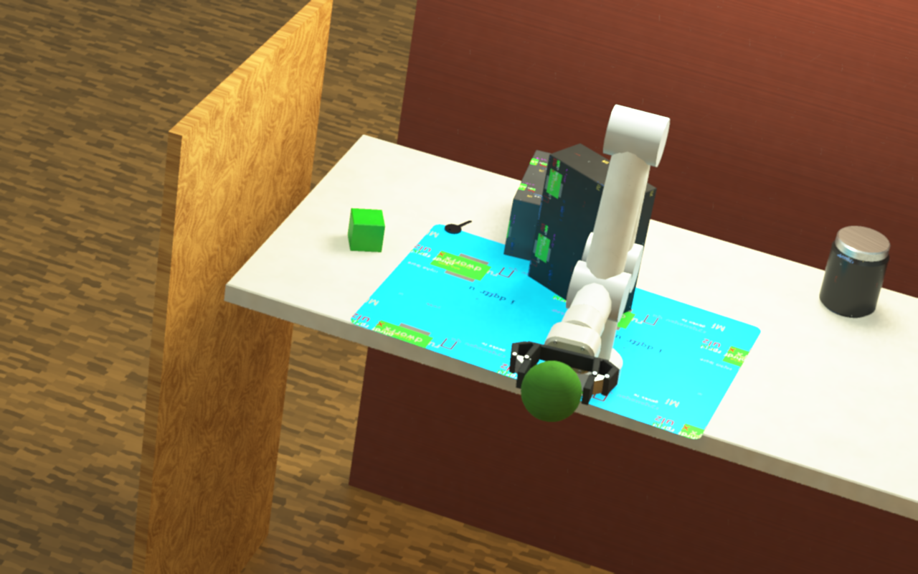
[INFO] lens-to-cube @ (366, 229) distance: 3.27 m
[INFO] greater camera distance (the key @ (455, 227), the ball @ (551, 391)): the key
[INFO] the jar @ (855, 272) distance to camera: 3.27 m
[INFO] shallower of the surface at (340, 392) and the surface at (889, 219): the surface at (889, 219)
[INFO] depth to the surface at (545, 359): 2.81 m
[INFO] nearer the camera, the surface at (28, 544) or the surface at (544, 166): the surface at (544, 166)
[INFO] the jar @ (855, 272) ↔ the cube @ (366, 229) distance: 0.69 m
